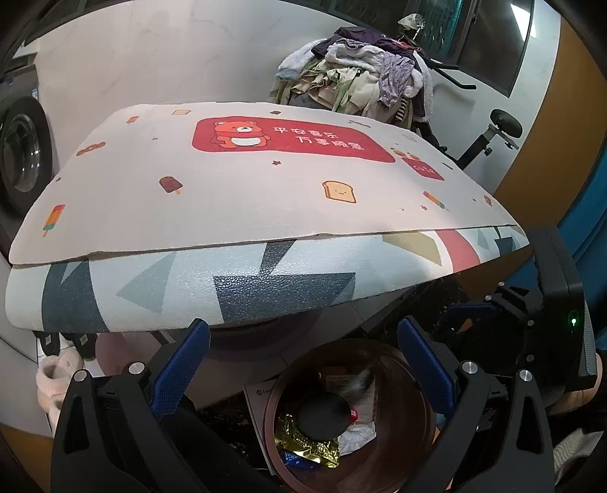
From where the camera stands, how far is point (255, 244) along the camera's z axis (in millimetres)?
198

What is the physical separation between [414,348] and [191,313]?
0.145 meters

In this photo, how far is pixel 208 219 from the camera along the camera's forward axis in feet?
0.667

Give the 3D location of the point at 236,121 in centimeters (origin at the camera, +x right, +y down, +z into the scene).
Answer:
(-12.8, -25.4, 39.1)

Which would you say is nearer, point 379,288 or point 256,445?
point 379,288

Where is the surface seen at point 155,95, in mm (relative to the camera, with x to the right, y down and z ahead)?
(-692, -738, 752)

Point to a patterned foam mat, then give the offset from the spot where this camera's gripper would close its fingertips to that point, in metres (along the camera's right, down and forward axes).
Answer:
(266, 197), offset (-0.038, -0.092, 0.112)

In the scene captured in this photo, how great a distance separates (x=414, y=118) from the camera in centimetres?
92.7

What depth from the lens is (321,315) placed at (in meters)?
0.726

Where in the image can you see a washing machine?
(23, 152)

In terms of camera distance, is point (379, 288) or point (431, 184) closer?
point (379, 288)

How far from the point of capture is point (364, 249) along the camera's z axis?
225mm

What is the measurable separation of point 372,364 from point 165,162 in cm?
43.7

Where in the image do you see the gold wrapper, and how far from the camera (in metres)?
(304, 444), 0.288 metres

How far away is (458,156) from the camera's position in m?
1.191

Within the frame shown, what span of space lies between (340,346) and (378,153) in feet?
1.199

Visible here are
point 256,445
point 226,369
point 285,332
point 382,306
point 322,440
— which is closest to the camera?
point 322,440

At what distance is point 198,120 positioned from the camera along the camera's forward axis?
14.72 inches

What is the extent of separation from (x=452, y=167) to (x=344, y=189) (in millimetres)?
489

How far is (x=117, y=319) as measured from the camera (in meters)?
0.131
